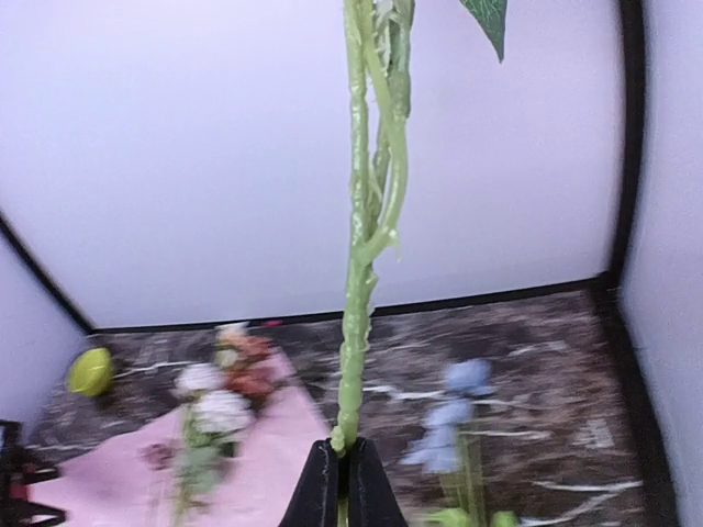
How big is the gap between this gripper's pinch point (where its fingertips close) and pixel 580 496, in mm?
364

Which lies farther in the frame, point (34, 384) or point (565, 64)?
point (34, 384)

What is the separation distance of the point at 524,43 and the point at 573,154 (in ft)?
0.512

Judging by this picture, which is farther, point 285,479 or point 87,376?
point 87,376

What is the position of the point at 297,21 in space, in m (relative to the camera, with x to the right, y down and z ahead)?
(-0.050, -0.271, 0.359)

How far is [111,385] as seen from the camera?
659 millimetres

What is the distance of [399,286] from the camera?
0.591 meters

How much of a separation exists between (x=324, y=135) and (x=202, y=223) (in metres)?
0.256

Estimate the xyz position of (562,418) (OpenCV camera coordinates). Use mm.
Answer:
(255, 178, 356)

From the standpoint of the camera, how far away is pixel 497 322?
1.627 feet

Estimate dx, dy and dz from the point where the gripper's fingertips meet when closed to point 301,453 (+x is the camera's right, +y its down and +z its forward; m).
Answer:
(-0.051, 0.189, 0.342)

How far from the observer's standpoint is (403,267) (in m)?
0.564

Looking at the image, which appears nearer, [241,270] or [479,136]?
[479,136]

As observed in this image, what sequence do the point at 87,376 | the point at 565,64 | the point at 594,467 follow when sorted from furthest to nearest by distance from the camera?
the point at 87,376
the point at 565,64
the point at 594,467

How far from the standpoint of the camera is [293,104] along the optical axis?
0.428 meters

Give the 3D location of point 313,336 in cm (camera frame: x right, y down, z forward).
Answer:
(-4.5, 11.6, 59.5)

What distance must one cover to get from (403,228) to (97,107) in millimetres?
500

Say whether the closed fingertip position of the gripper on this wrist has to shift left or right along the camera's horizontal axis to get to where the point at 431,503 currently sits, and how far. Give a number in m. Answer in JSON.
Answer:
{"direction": "right", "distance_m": 0.096}

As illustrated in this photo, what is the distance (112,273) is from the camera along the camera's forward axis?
2.311ft

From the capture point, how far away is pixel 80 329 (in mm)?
859

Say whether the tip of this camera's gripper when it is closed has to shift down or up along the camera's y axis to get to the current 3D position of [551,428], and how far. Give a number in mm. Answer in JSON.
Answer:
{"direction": "down", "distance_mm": 135}

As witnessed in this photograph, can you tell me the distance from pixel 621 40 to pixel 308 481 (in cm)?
49.5

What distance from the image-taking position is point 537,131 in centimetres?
39.4

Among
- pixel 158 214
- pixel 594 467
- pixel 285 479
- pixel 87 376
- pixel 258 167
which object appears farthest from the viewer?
pixel 87 376

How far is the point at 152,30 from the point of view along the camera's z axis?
37.5 centimetres

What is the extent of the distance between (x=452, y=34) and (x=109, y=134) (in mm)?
504

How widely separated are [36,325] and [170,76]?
0.748m
